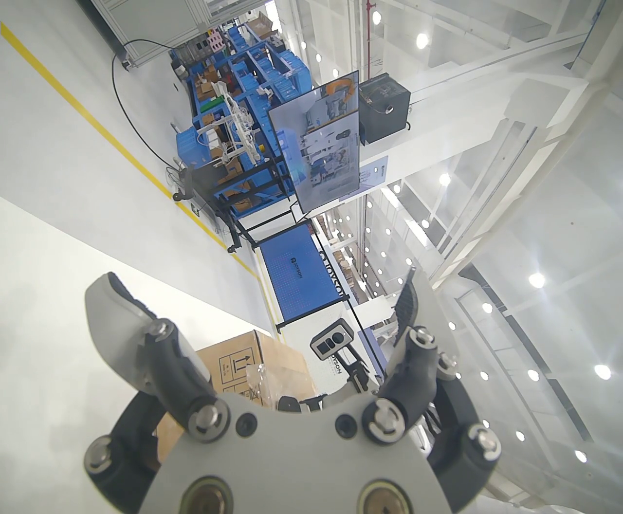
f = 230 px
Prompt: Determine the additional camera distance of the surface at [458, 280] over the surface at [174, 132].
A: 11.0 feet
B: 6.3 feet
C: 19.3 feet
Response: A

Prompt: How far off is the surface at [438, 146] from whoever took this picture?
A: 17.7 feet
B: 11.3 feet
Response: B

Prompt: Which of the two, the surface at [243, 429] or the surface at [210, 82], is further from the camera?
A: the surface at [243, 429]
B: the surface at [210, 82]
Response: B

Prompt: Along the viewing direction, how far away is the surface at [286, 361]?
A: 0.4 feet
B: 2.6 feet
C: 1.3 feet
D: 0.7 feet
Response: C

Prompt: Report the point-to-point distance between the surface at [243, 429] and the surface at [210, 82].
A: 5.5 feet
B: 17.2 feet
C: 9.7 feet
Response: B

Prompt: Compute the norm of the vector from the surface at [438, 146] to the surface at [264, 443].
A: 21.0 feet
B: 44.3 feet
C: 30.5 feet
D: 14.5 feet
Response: D

